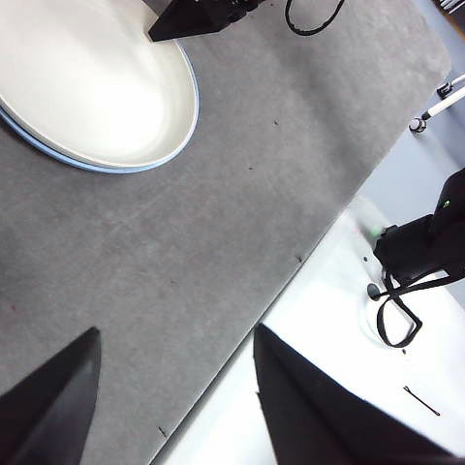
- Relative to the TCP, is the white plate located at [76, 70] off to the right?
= no
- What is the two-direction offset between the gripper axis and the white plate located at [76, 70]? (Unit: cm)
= 9.2 left / 6.9 up
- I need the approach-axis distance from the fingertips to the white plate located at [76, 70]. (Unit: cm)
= 31.0
